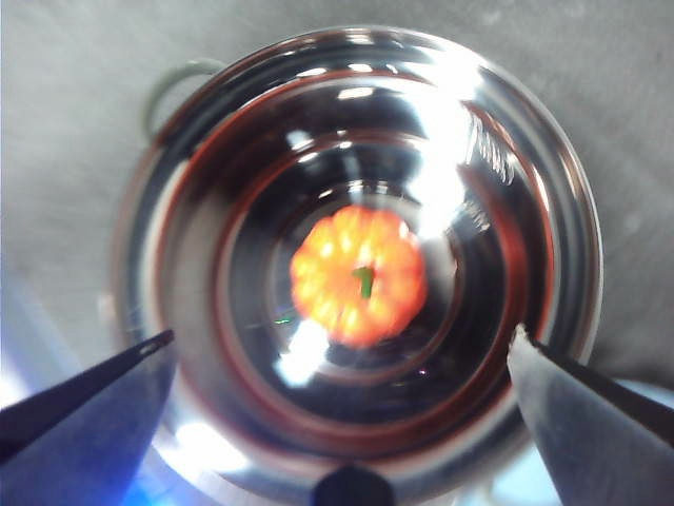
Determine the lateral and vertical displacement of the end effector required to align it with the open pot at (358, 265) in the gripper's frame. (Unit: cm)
Go 0.7 cm to the right and 2.4 cm down.
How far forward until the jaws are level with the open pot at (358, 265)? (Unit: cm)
It's 11.4 cm.
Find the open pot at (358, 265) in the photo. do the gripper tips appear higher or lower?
In the photo, the gripper tips appear lower than the open pot at (358, 265).
